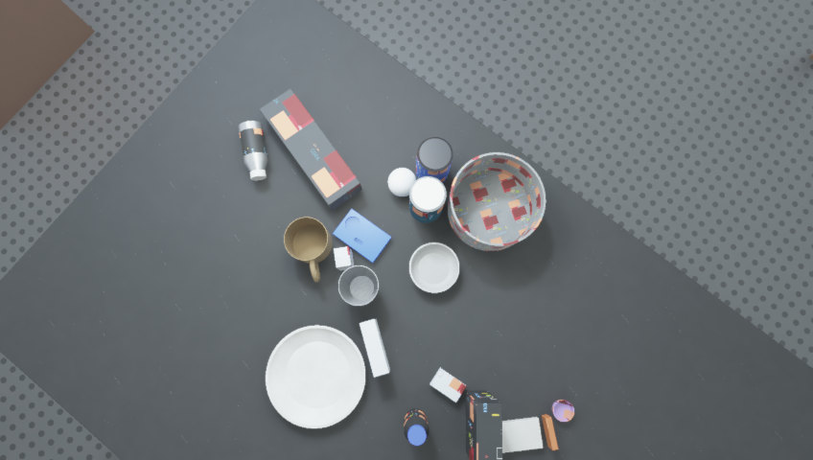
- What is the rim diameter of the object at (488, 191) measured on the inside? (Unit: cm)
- approximately 16.7 centimeters
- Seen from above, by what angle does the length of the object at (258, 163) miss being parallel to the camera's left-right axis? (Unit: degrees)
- approximately 79°
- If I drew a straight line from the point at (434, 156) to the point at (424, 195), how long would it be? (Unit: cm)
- approximately 7.6 centimeters
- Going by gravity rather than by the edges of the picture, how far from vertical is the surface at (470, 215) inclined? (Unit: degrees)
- approximately 90°
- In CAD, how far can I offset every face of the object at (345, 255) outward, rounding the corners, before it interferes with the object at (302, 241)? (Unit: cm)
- approximately 1.4 centimeters
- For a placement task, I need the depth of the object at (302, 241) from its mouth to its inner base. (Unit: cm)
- approximately 6.9 centimeters
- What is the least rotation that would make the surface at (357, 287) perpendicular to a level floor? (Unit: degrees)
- approximately 90°
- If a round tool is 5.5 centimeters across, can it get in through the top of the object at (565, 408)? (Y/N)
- N
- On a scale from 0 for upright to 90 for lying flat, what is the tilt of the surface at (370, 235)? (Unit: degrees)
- approximately 90°
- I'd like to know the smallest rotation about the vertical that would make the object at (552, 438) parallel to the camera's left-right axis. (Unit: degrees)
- approximately 80°
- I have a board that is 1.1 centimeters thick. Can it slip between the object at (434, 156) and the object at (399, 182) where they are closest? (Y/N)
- N
